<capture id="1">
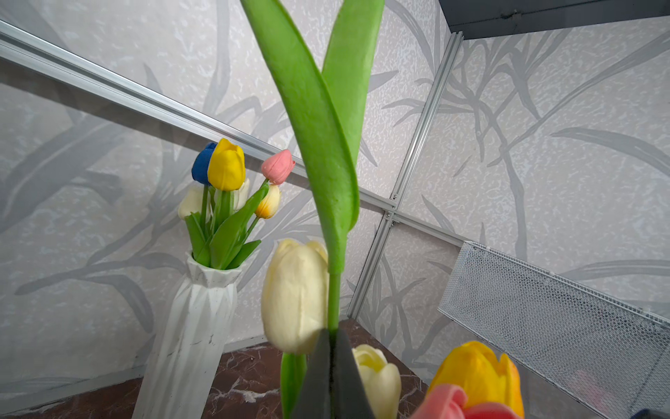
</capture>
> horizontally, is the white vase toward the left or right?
left
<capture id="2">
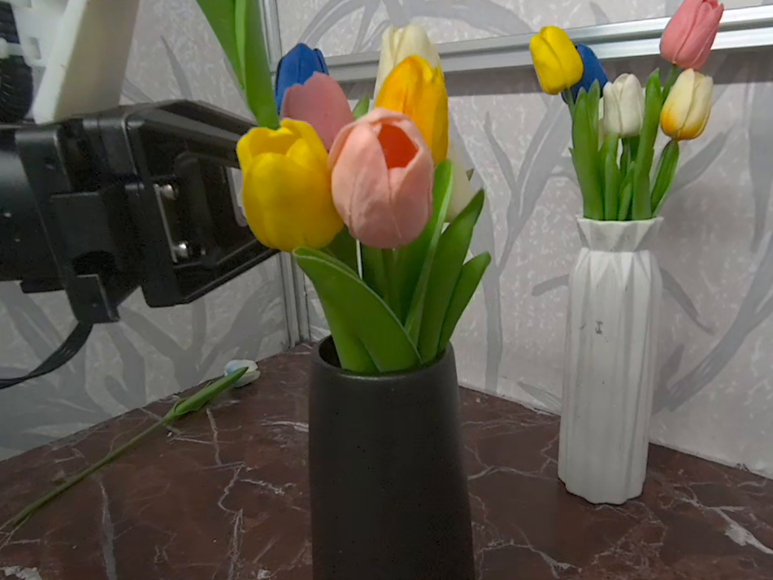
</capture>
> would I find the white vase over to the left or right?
right
